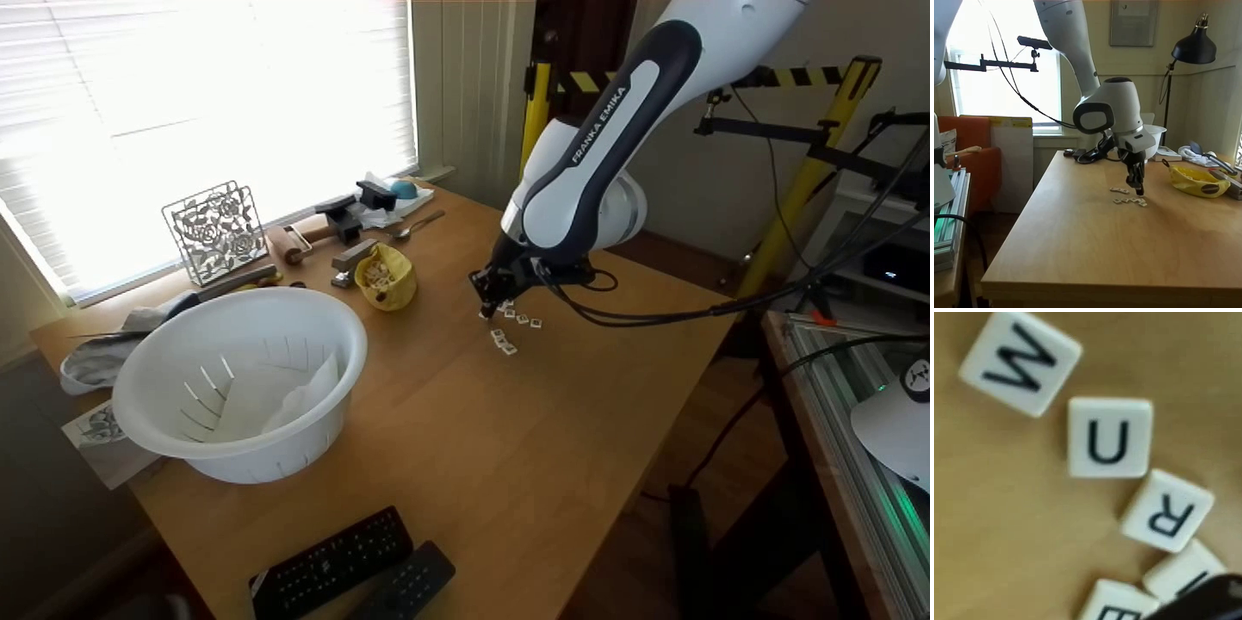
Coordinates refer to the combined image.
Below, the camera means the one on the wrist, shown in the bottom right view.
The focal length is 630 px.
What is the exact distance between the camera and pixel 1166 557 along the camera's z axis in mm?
167

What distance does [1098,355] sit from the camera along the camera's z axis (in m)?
0.137

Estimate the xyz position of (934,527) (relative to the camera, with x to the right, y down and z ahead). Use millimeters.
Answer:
(-34, 14, 155)

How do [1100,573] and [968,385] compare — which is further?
[1100,573]

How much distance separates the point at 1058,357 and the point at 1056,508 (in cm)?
4.0

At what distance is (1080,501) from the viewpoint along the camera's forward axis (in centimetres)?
15.5

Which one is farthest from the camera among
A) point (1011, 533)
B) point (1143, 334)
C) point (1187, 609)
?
point (1011, 533)

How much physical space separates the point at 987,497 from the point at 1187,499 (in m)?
0.047

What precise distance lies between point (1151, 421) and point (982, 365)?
0.037 meters

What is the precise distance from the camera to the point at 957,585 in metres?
0.164

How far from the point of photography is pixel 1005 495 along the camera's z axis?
153 millimetres

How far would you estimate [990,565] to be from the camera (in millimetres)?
162

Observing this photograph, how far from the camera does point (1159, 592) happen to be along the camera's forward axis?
168 mm

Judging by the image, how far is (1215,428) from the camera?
149 mm

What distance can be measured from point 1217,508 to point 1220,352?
0.140 feet

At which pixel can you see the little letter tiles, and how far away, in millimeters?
(1110, 440), 143 millimeters

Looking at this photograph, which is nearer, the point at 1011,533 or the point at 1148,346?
the point at 1148,346

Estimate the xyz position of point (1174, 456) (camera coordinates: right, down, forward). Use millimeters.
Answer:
(21, -2, 152)
